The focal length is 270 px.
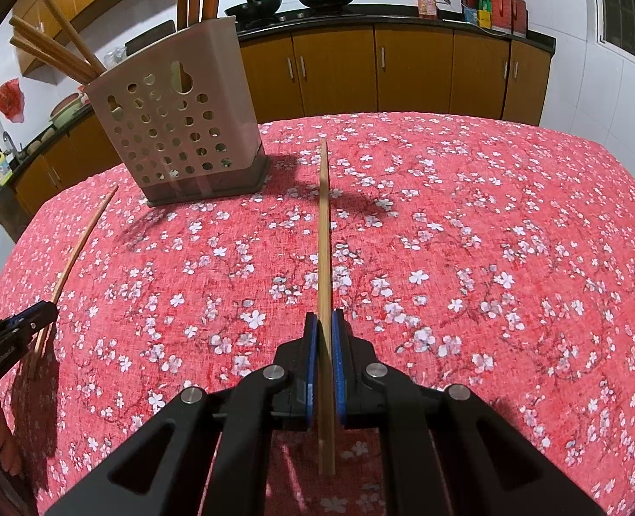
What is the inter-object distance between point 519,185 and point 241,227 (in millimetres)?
240

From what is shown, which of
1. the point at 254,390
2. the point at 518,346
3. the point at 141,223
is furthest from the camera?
the point at 141,223

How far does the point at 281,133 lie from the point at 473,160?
0.677ft

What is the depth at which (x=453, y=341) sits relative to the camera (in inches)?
4.46

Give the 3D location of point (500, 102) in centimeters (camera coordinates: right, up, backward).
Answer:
(105.2, 89.7, -106.7)

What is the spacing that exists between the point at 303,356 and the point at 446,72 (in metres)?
1.478

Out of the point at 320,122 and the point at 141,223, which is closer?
the point at 141,223

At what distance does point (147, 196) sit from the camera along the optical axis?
0.220m

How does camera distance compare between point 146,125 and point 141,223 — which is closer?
point 146,125

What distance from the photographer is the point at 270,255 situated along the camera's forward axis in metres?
0.164

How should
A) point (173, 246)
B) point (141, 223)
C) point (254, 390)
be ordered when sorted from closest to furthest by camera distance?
point (254, 390)
point (173, 246)
point (141, 223)

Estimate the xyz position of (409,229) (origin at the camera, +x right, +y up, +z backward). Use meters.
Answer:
(0.059, 0.018, -0.164)

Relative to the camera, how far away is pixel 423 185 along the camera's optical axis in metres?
0.191

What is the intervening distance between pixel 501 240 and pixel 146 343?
236mm

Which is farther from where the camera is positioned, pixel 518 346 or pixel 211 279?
pixel 211 279

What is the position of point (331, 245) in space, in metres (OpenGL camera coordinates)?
(0.009, 0.008, -0.163)

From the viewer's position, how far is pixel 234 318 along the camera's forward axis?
0.138 m

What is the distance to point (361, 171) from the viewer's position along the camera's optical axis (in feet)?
0.693

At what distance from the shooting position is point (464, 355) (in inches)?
4.24

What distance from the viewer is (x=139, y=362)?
0.125 metres

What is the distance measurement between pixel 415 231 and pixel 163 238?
0.191 m

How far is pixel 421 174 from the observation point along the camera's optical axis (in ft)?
0.660

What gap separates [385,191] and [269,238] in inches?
3.62
